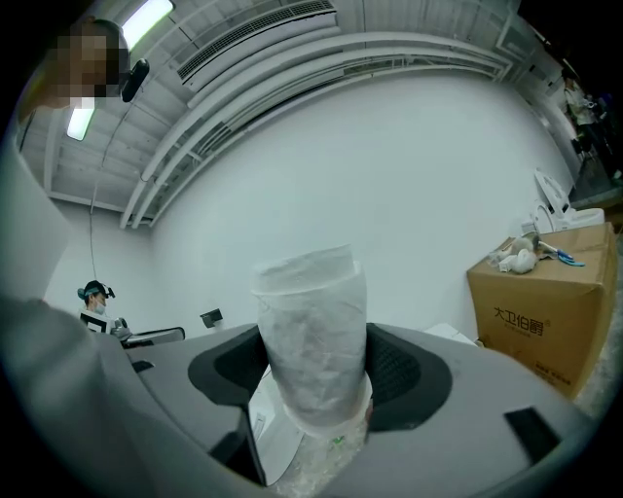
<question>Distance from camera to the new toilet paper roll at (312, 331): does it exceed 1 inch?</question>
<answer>yes</answer>
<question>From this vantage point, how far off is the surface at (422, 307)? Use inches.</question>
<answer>31.8 inches</answer>
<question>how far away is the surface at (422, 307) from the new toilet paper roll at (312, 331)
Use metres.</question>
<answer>1.091 metres</answer>
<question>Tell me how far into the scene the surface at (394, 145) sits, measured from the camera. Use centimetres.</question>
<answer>86.6 centimetres</answer>
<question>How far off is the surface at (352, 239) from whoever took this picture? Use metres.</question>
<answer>0.920 metres</answer>
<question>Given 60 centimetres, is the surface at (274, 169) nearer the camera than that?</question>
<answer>no</answer>
